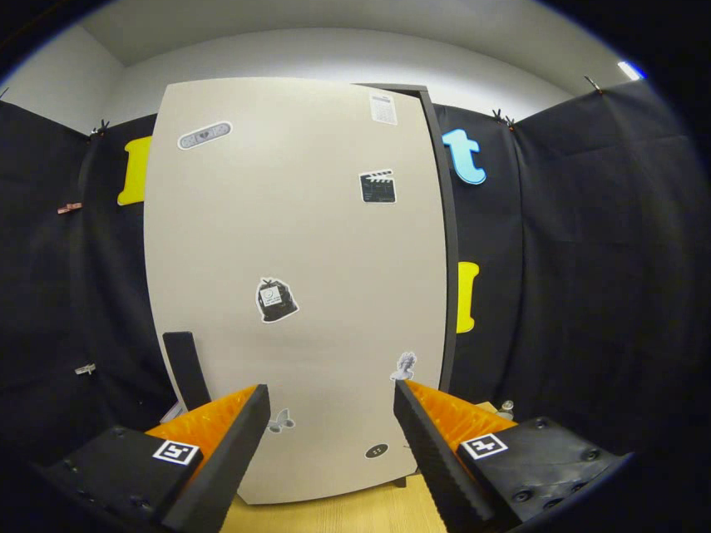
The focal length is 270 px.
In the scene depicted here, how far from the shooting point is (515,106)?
39.23 inches

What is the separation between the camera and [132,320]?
69.0 centimetres

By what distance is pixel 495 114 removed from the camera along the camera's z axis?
996 millimetres

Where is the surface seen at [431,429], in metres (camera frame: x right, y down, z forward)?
(0.035, 0.079, 0.094)

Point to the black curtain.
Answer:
[589, 278]

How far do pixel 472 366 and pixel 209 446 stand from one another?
1.220m

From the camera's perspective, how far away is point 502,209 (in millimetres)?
1021

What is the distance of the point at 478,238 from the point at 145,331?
4.284 feet

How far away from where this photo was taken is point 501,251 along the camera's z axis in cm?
103.0

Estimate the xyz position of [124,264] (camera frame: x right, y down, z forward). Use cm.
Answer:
(-78.7, -1.1, 68.9)

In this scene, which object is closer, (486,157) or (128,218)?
(128,218)

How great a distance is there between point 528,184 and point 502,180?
0.132 metres

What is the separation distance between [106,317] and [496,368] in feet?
5.402

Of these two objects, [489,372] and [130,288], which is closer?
[130,288]

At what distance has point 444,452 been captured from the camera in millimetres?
75

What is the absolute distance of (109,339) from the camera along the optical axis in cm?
64.9

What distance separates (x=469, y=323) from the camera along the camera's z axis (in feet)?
3.388
